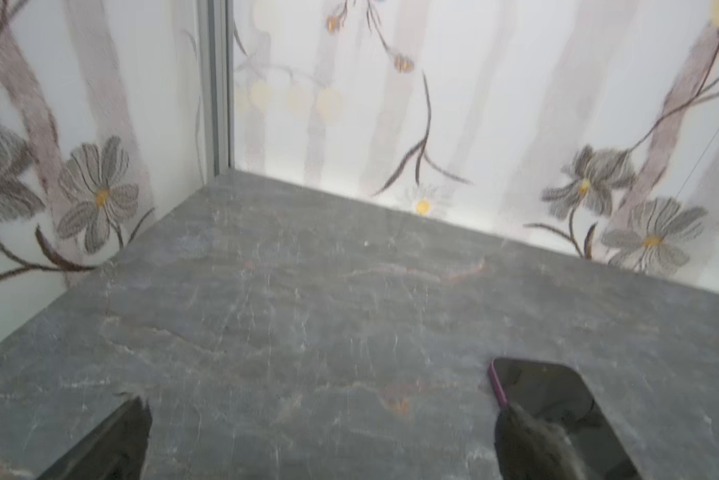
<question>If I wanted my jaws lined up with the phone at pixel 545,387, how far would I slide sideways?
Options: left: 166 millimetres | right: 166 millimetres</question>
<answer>right: 166 millimetres</answer>
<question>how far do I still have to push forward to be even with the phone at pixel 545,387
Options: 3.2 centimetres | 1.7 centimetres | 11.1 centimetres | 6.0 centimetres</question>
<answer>11.1 centimetres</answer>
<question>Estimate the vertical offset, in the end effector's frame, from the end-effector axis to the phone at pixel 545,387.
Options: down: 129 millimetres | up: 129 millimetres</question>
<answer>down: 129 millimetres</answer>
